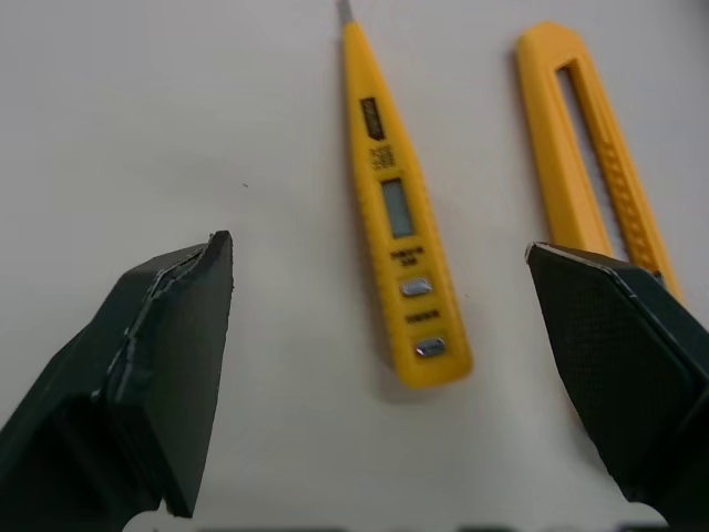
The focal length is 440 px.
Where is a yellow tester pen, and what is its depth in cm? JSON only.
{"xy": [422, 315], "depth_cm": 10.8}
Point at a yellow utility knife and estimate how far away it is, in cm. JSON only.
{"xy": [599, 213], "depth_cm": 13.2}
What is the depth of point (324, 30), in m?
0.142
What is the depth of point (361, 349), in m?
0.110
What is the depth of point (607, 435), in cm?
7.1
